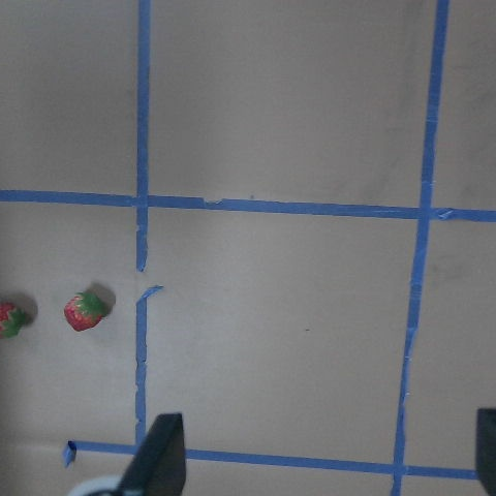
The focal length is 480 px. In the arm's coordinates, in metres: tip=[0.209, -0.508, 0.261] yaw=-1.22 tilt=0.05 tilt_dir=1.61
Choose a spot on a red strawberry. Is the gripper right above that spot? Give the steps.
Red strawberry: at (86, 310)
Where the gripper would land: (323, 288)
Offset right in the image ≈ -0.204 m
Offset up in the image ≈ -0.011 m
Image right, in the arm's axes = (cos(yaw), sin(yaw)) = (cos(-1.22), sin(-1.22)) = (0.344, -0.939)
Image up, in the arm's axes = (-sin(yaw), cos(yaw)) = (0.939, 0.344)
Move = offset right × image right + offset up × image up = -0.204 × (0.344, -0.939) + (-0.011) × (0.939, 0.344) = (-0.081, 0.188) m
New position = tip + move = (0.209, -0.508) + (-0.081, 0.188) = (0.128, -0.320) m
Distance to move = √((-0.081)² + 0.188²) = 0.205 m
Lined up (within 0.02 m)? 0.205 ≥ 0.02, so no
